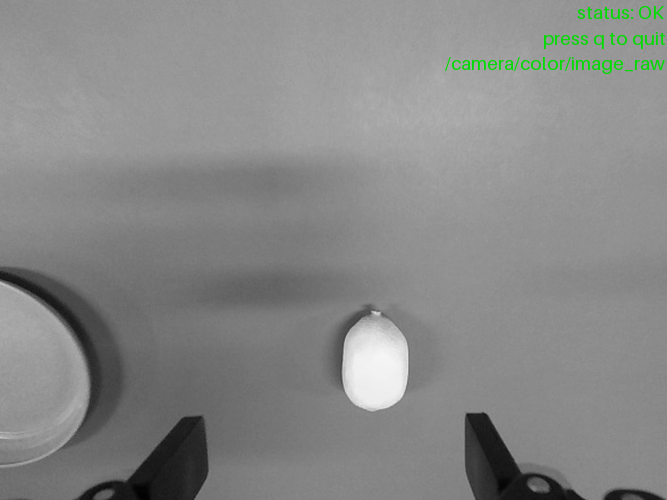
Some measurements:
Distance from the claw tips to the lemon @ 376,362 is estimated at 20.7cm.
